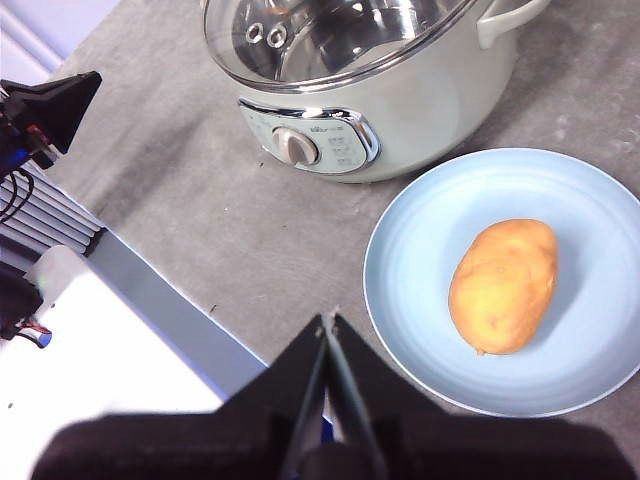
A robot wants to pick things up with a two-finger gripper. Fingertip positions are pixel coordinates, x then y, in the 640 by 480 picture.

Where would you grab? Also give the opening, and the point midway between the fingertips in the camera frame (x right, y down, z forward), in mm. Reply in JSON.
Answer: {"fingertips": [[447, 263], [566, 318]], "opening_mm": 82, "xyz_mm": [118, 34, 305]}

